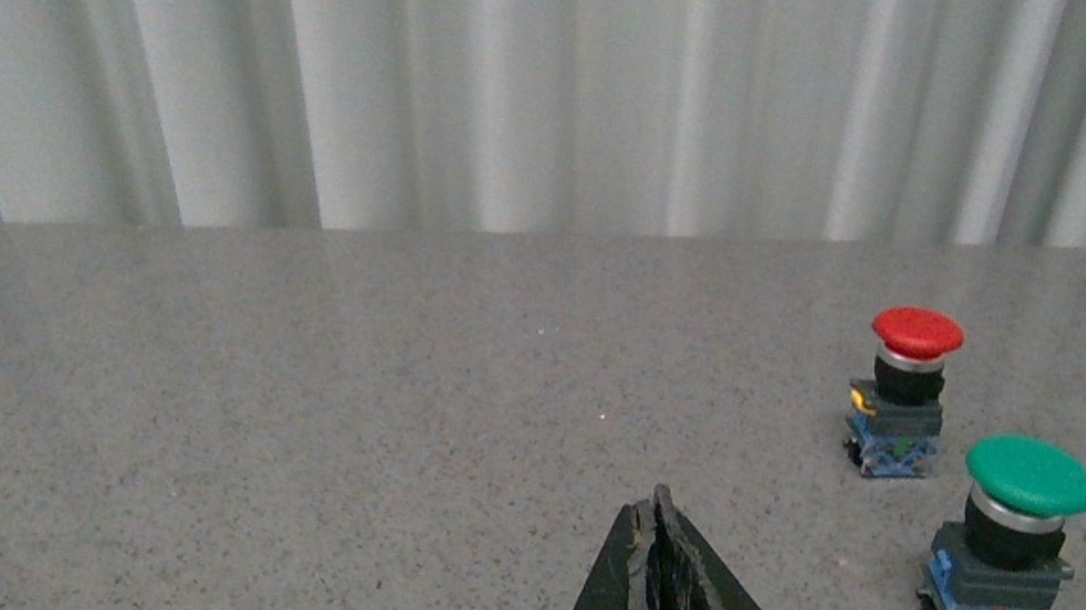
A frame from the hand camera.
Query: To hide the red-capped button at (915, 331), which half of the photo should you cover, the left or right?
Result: Right.
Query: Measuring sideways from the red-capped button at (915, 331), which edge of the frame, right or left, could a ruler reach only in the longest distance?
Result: Left.
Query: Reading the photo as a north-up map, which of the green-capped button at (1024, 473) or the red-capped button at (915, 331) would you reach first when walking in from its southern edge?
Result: The green-capped button.
